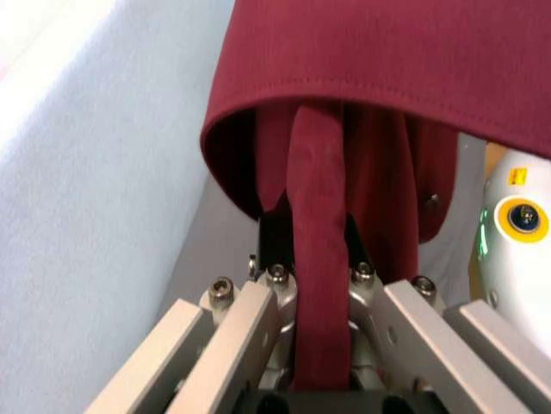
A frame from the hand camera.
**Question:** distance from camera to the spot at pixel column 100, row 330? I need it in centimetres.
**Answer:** ~51.7 cm

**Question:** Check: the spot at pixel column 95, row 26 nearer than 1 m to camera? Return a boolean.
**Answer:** True

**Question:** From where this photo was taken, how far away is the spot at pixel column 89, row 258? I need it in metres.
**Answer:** ~0.498 m

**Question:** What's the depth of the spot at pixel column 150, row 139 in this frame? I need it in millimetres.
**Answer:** ~592 mm

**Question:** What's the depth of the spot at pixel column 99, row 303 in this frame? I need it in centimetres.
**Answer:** ~51.4 cm

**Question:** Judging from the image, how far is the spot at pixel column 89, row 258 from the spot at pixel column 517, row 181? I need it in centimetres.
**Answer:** ~88.0 cm

